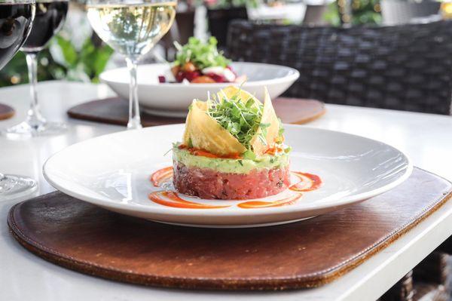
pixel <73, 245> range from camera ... 0.661 meters
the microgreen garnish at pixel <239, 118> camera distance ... 0.742 meters
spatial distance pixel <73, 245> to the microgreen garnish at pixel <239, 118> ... 0.161 meters
